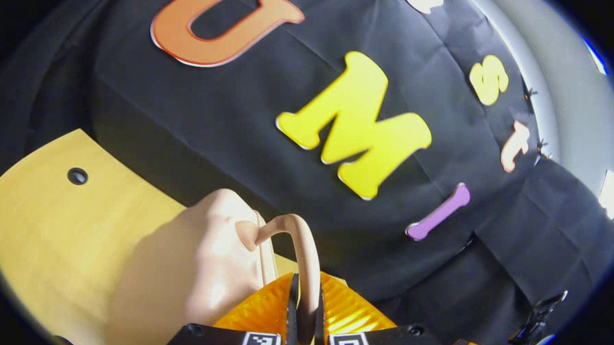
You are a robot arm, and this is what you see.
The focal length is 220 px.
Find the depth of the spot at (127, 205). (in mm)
about 343 mm
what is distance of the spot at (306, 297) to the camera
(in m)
about 0.098 m
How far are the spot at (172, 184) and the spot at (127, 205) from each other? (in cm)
about 12.6 cm
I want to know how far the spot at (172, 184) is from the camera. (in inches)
about 17.2 in
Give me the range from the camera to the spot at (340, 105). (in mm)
about 432 mm
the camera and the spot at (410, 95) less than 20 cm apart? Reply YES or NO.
NO
